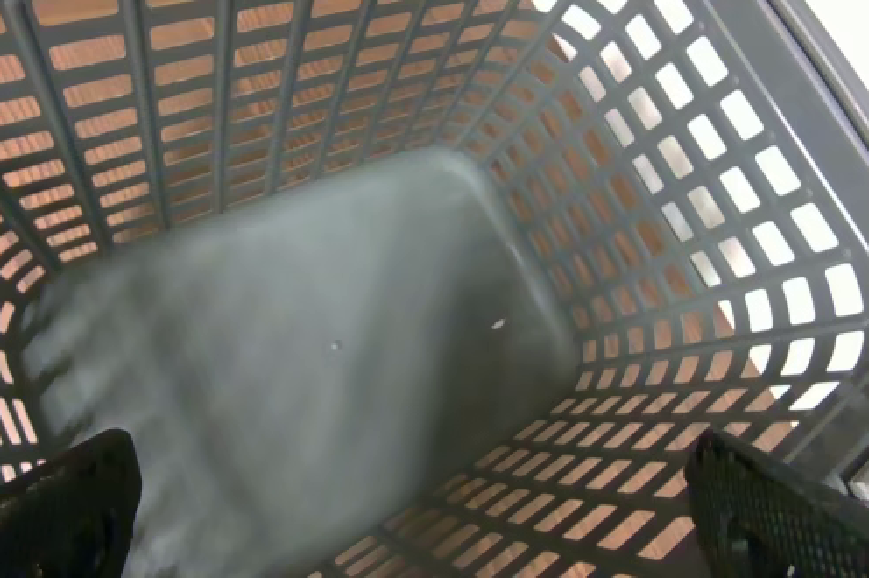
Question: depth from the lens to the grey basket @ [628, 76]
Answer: The camera is 35.7 centimetres from the grey basket.

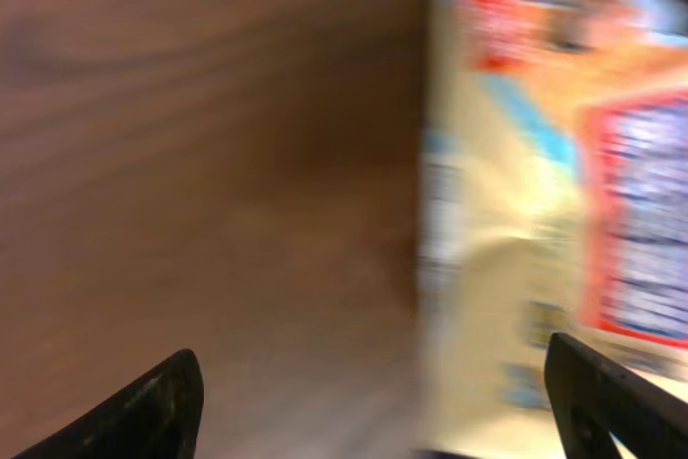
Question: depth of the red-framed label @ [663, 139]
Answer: The camera is 13.5 centimetres from the red-framed label @ [663, 139].

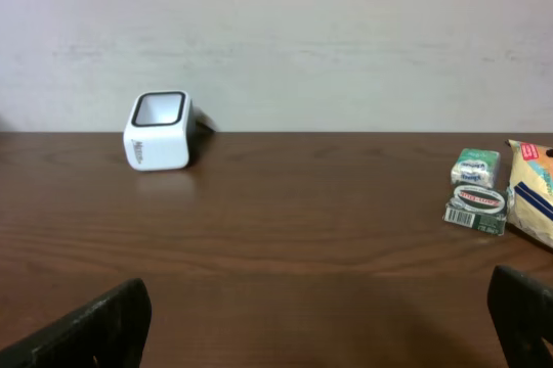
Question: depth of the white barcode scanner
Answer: The camera is 46.5 centimetres from the white barcode scanner.

